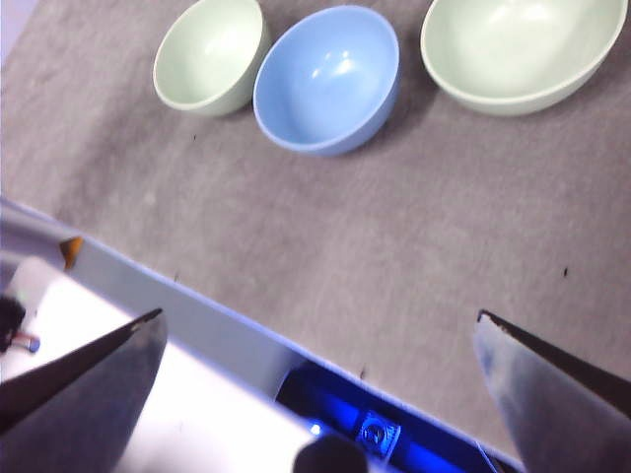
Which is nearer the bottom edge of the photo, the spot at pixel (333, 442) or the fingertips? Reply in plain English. The spot at pixel (333, 442) is closer to the bottom edge than the fingertips.
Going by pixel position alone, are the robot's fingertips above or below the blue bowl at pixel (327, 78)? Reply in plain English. The robot's fingertips appear below the blue bowl at pixel (327, 78) in the photo.
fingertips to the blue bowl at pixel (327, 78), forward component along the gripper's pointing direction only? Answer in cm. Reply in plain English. Looking down the gripper's axis, the fingertips are behind the blue bowl at pixel (327, 78) by 34.8 centimeters.
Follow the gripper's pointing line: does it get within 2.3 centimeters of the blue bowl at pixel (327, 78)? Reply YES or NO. NO
